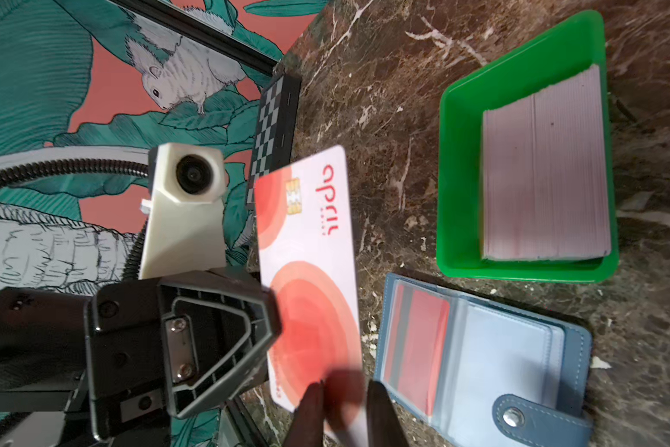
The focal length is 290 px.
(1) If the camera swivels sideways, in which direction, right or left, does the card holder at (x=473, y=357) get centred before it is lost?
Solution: right
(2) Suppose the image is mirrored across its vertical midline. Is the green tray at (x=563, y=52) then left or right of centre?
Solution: left
